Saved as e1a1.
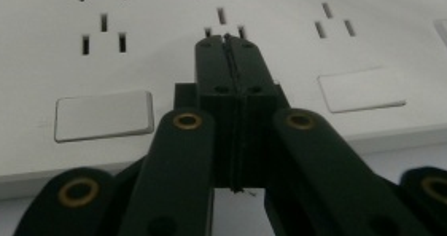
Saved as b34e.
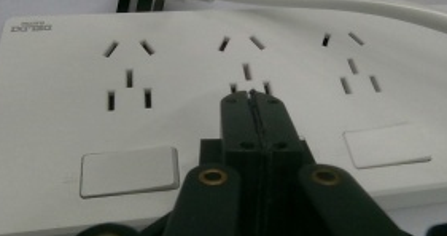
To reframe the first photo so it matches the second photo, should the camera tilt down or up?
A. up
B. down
A. up
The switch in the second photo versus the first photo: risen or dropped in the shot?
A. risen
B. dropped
B. dropped
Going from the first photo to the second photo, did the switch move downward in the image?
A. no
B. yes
B. yes
